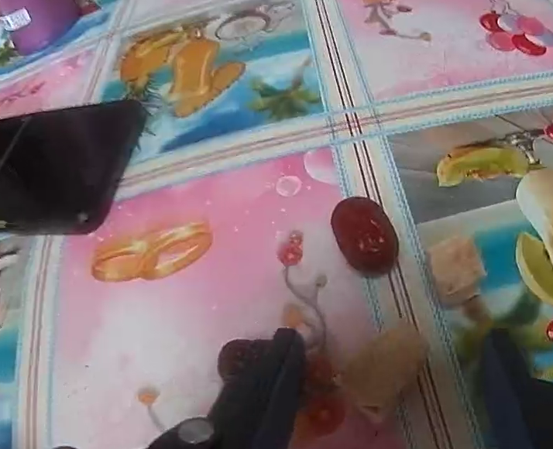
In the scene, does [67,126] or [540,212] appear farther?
[67,126]

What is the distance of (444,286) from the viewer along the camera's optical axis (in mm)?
128

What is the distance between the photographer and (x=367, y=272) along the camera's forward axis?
15.6cm

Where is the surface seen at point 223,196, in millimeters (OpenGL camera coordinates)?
(-22, 11, -191)

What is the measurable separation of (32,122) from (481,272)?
0.241 meters

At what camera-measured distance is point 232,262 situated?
0.171 meters

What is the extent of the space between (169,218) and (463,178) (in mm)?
117

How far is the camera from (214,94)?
232 mm

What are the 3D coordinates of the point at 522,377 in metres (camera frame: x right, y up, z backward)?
(0.049, -0.032, -0.085)

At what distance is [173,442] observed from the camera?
3.02 inches

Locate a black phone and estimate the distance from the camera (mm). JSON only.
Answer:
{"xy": [26, 169], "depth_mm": 219}

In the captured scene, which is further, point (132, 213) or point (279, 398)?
point (132, 213)

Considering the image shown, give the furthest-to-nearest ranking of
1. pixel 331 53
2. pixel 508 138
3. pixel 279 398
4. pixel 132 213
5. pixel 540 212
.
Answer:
pixel 331 53 > pixel 132 213 > pixel 508 138 > pixel 540 212 > pixel 279 398

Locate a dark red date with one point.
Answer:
(237,356)

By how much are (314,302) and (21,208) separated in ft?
0.487

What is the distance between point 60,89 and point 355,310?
24.2 centimetres

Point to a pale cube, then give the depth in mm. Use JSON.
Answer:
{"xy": [458, 269], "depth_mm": 127}

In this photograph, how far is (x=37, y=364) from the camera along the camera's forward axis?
0.552 ft

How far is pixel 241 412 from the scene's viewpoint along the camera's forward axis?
8.7 centimetres

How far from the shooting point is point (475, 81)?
197 millimetres
